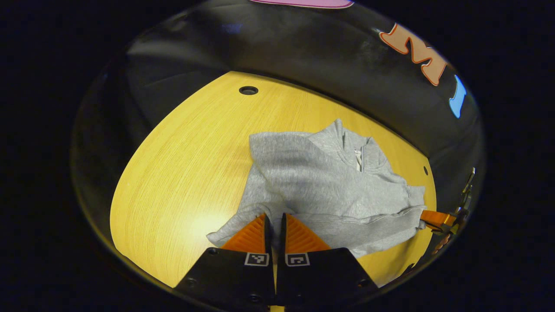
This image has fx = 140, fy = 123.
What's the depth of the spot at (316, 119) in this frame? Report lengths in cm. 32.9 cm or so.
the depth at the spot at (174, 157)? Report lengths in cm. Roughly 20.5 cm.
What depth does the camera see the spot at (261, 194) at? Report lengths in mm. The depth is 183 mm.
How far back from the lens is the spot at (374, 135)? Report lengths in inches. 14.2 in, roughly.
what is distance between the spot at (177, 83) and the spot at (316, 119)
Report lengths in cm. The distance is about 46.3 cm.
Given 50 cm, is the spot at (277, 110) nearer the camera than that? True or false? true
